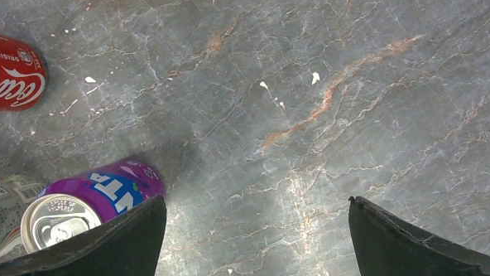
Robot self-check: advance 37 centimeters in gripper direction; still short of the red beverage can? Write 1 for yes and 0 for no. 0
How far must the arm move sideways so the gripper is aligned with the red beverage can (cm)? 19.2 to the left
